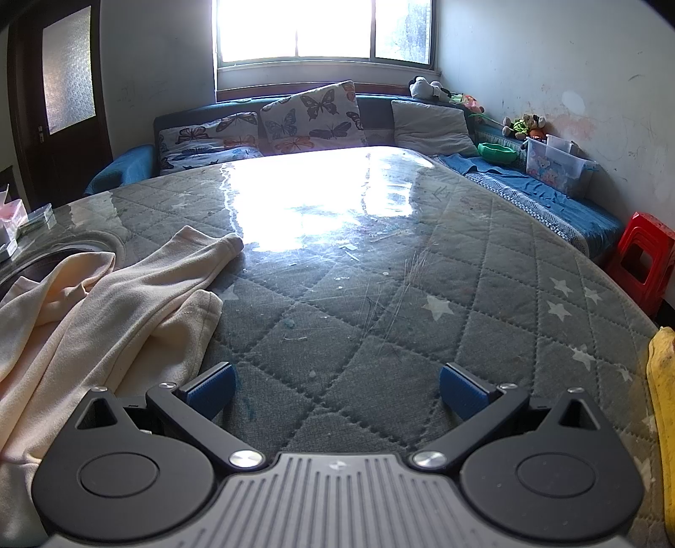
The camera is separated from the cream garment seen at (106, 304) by 6.6 inches.
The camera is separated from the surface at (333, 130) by 68.6 inches.
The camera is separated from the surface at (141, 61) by 50.1 inches.
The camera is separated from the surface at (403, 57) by 93.0 inches.
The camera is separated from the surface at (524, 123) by 65.1 inches.
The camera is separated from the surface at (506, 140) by 69.4 inches.
